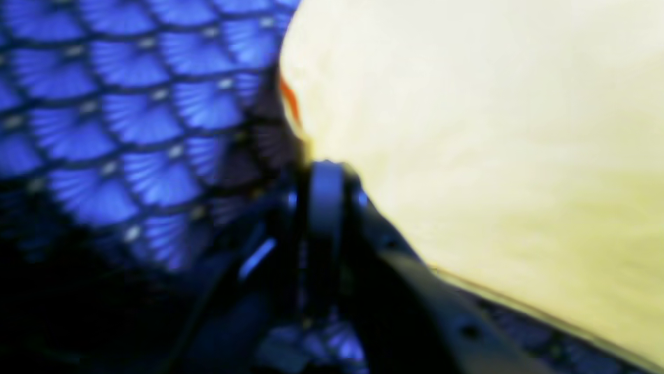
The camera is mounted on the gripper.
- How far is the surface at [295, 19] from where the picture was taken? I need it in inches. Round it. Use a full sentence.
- The range from the camera to the surface at [295, 19] is 8 in.
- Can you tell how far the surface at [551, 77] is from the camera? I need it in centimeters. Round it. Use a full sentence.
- In camera coordinates, the surface at [551, 77] has a depth of 21 cm.
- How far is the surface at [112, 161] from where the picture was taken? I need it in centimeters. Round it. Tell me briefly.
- The surface at [112, 161] sits 15 cm from the camera.
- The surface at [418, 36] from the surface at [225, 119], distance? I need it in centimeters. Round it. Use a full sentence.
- The direct distance between the surface at [418, 36] and the surface at [225, 119] works out to 11 cm.
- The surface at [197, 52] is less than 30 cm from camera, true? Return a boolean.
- true
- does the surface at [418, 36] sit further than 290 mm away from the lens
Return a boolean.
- false
